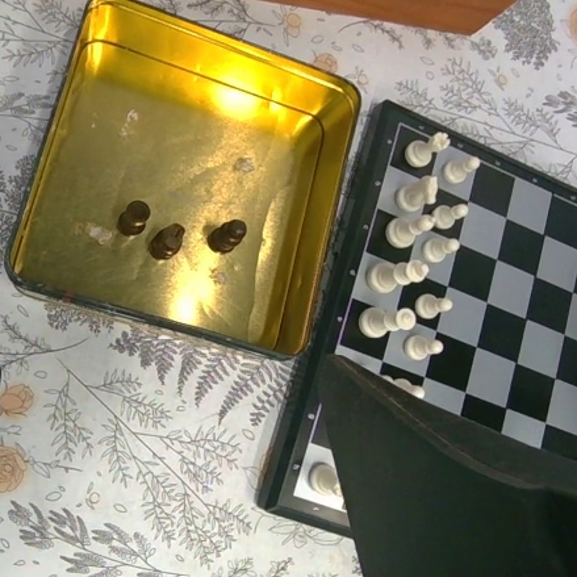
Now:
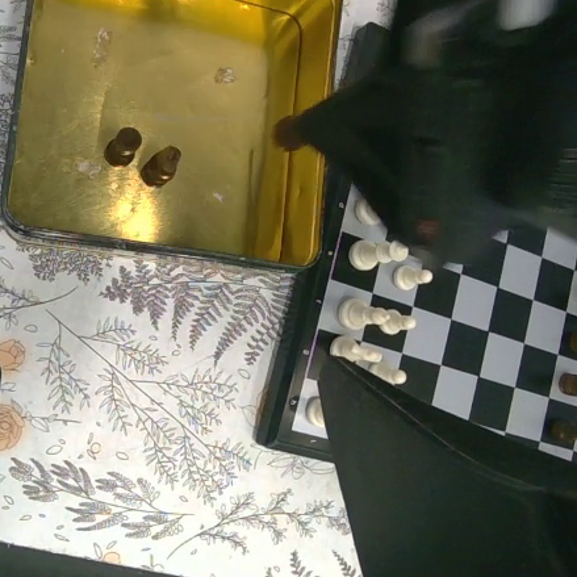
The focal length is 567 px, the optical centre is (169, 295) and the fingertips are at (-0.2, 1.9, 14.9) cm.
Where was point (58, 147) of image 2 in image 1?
[74, 212]
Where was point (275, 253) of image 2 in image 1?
[272, 337]
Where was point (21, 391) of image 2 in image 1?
[26, 434]
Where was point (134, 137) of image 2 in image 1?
[143, 210]
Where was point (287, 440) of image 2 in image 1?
[288, 506]
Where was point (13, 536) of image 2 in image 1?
out of view
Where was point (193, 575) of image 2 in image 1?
out of view
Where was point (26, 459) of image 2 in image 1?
[26, 503]
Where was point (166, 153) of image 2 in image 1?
[171, 230]
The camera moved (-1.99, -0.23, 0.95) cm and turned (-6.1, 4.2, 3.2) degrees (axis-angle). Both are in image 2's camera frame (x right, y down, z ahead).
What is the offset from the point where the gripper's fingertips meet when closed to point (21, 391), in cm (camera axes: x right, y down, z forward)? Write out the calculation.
In image 1: (26, 434)
Lens distortion: small
Without the rotation = (26, 434) rotated by (6.1, -4.2, -3.2) degrees = (-9, 382)
Shift in x = -9 - 21 = -30 px
Pixels from centre = -9 - 169 = -178 px
Depth = (focal length * move right - pixels from centre * move ahead) / shift = (567 * (-1.99) - (-178) * 0.95) / (-30) = (-1128.33 - (-169.1)) / (-30) = -959.23 / (-30) = 32.0 cm
Right of the camera = (x - centre x) * depth / focal length = (21 - 169) * 32.0 / 567 = -8.4 cm
Down from the camera = (y - centre y) * depth / focal length = (391 - 295) * 32.0 / 567 = 5.4 cm
Offset = (right, down, depth) - fingertips = (-8.4, 5.4, 32.0) - (-0.2, 1.9, 14.9) = (-8.2, 3.5, 17.1) cm
Between the fingers? no
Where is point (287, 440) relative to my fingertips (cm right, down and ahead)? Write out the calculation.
In image 1: (288, 506)
Lens distortion: small
Without the rotation = (288, 506) rotated by (6.1, -4.2, -3.2) degrees = (251, 432)
Shift in x = 251 - 287 = -36 px
Pixels from centre = 251 - 169 = 82 px
Depth = (focal length * move right - pixels from centre * move ahead) / shift = (567 * (-1.99) - 82 * 0.95) / (-36) = (-1128.33 - 77.9) / (-36) = -1206.23 / (-36) = 33.5 cm
Right of the camera = (x - centre x) * depth / focal length = (287 - 169) * 33.5 / 567 = 7.0 cm
Down from the camera = (y - centre y) * depth / focal length = (440 - 295) * 33.5 / 567 = 8.6 cm
Offset = (right, down, depth) - fingertips = (7.0, 8.6, 33.5) - (-0.2, 1.9, 14.9) = (7.2, 6.7, 18.6) cm
Between the fingers? no
